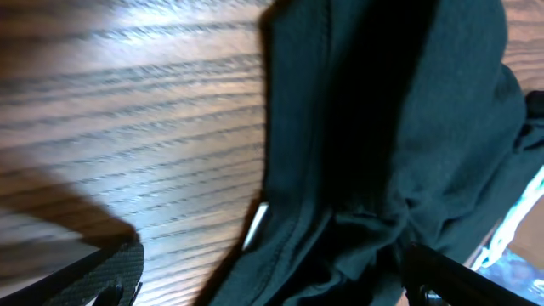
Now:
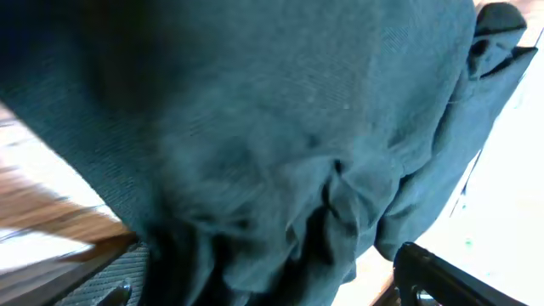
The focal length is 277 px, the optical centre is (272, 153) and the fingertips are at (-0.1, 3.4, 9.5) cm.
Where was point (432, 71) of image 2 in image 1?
[486, 147]
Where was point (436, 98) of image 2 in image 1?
[487, 165]
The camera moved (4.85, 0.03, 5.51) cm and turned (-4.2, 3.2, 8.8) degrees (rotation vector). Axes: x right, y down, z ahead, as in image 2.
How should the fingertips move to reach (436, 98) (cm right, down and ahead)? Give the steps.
Match in image 1: (487, 165)
Lens distortion: small, but the parallax is too slight for a reliable depth
Depth ≈ 15.0 cm
Right of the camera ≈ 9.0 cm
Down from the camera ≈ -3.1 cm
Offset = (right, down, depth) - fingertips = (9.0, -3.1, 15.0) - (-0.1, 3.4, 9.5) = (9.1, -6.5, 5.5) cm
Between the fingers? no
